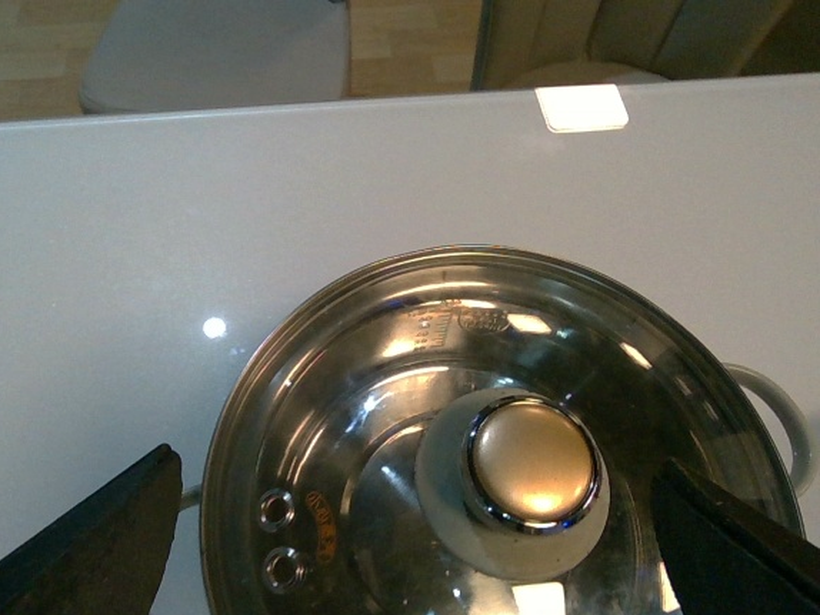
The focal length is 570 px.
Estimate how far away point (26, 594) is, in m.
0.064
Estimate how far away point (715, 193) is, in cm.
49.8
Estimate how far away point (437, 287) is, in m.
0.283
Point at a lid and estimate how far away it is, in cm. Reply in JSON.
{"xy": [443, 441], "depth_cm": 20.2}
